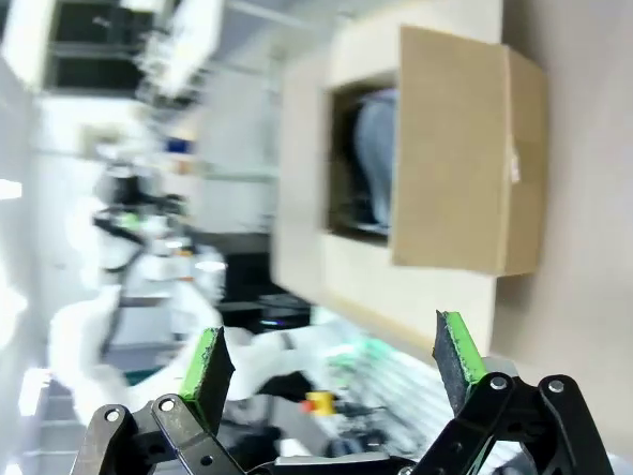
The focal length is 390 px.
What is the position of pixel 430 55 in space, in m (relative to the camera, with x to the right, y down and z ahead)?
(0.111, -0.179, 0.344)

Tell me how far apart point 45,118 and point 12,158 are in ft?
4.509

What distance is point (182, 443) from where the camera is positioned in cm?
8.3

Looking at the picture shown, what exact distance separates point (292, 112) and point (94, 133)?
540.6 centimetres

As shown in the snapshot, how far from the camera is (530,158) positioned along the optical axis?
1.237 ft

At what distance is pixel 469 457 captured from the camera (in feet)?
0.234

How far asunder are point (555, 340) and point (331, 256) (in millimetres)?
378

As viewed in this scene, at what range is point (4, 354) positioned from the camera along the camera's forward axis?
110.36 inches

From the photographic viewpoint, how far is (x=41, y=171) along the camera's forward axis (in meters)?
4.694

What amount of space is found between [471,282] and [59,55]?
6201mm

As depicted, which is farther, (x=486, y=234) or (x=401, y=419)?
(x=401, y=419)

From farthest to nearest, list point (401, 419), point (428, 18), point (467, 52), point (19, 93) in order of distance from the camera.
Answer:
point (19, 93), point (401, 419), point (428, 18), point (467, 52)

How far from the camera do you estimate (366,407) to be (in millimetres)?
942

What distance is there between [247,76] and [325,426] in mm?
2881

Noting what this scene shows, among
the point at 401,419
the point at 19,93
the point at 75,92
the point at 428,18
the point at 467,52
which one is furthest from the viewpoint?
the point at 75,92

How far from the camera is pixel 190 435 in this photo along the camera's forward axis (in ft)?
0.282

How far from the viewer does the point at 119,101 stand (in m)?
5.187

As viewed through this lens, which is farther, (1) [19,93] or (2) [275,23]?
(1) [19,93]

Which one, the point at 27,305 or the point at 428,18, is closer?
the point at 428,18

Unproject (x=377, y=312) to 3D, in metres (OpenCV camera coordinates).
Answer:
(0.091, 0.111, 0.568)

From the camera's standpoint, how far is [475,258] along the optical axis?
378 mm

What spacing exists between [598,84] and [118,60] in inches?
245.46

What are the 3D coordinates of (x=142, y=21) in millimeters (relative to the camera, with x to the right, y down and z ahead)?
(-2602, -3239, 4844)
